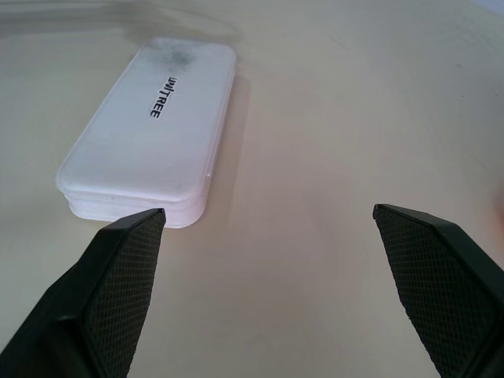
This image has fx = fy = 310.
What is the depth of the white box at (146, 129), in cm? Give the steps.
Real size ≈ 7.1 cm
Edge pixels: (92, 118), (217, 145)
Apparent size = √((217 - 92)² + (145 - 118)²) = 128 px
Depth = focal length × real size / apparent size = 310 × 7.1 / 128 = 17.2 cm
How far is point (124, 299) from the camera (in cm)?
6.9
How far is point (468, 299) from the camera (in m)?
0.061
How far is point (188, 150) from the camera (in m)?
0.163
